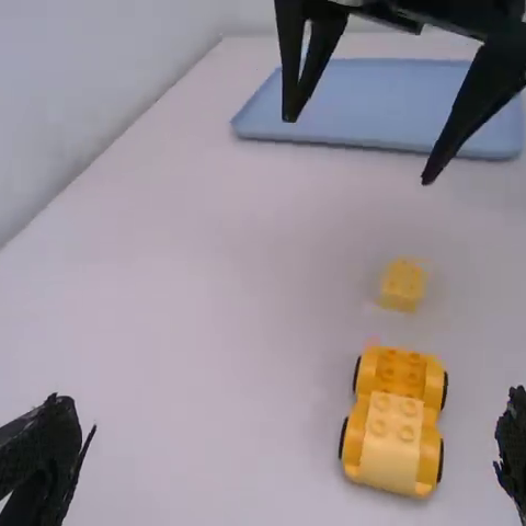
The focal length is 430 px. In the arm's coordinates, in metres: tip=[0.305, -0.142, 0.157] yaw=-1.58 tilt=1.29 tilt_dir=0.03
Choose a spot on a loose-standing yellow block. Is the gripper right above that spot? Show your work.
Loose-standing yellow block: pixel (402, 287)
Spot straight below the gripper: below the picture
Gap right in the picture ≈ 0.068 m
Gap up in the picture ≈ 0.199 m
Picture right, in the arm's axes = (cos(yaw), sin(yaw)) = (cos(-1.58), sin(-1.58)) = (-0.009, -1.000)
Picture up, in the arm's axes = (-sin(yaw), cos(yaw)) = (1.000, -0.009)
Move = gap right · picture right + gap up · picture up = 0.068 · (-0.009, -1.000) + 0.199 · (1.000, -0.009) = (0.198, -0.070) m
Target = tip + move = (0.305, -0.142) + (0.198, -0.070) = (0.503, -0.212) m
Length of the move = √(0.198² + (-0.070)²) = 0.210 m
Lined up (within 0.02 m)? 0.210 ≥ 0.02, so no
